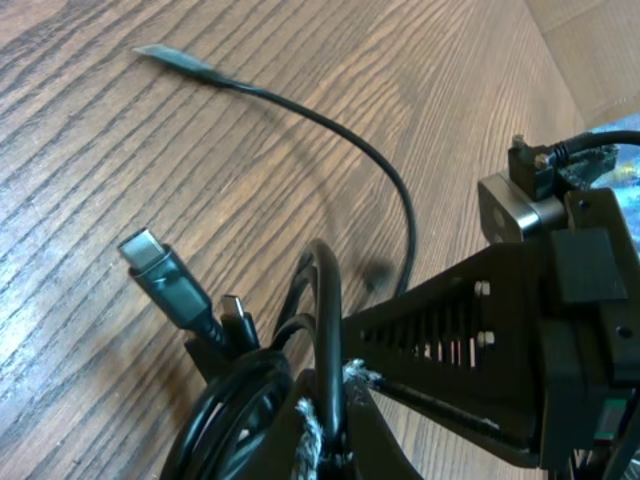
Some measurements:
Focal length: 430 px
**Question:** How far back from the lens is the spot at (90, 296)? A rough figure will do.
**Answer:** Roughly 16 centimetres.

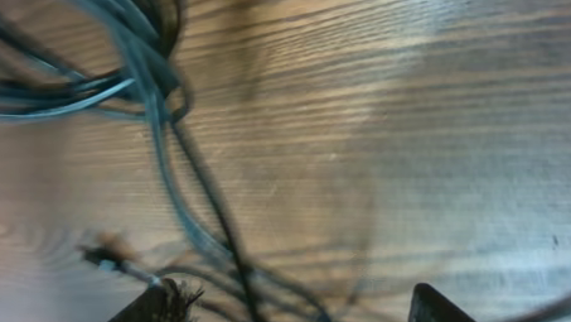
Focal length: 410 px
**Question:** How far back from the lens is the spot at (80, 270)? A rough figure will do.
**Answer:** Roughly 38 centimetres.

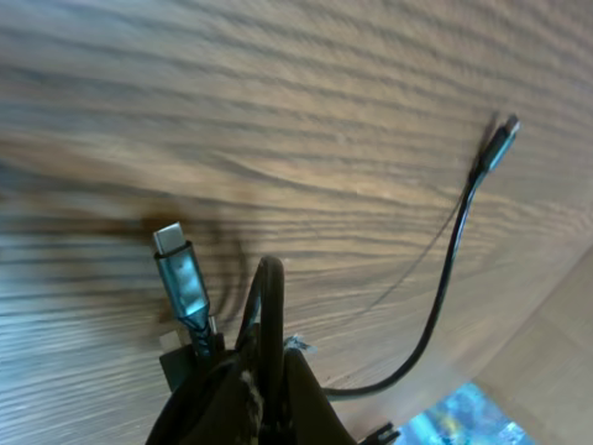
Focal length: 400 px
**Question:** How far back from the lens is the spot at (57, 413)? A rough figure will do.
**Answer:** Roughly 14 centimetres.

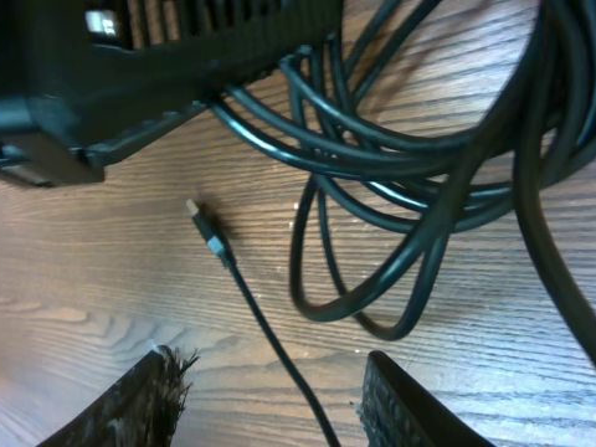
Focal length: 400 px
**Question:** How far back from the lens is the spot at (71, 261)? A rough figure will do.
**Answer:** Roughly 35 centimetres.

